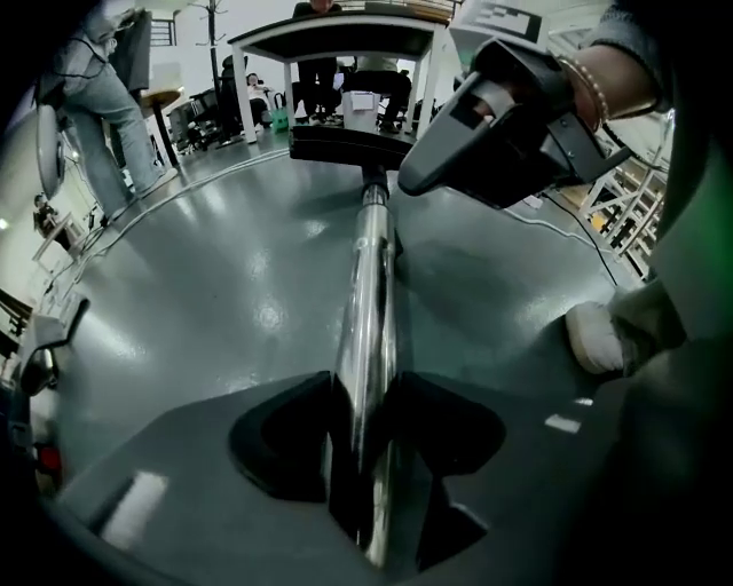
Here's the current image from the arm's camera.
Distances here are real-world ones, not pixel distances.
Operator: Measure how far the point at (x=362, y=272) and the point at (x=489, y=212) are from each other. Roughly is fine. Use a full sentence.
Robot: The straight-line distance between the point at (x=362, y=272) and the point at (x=489, y=212) is 32 cm.
Operator: Distance between the point at (x=487, y=275) and the black floor nozzle at (x=343, y=147) please
Roughly is fine. Use a full sentence.
Robot: Measured point to point, the point at (x=487, y=275) and the black floor nozzle at (x=343, y=147) are 24 cm apart.
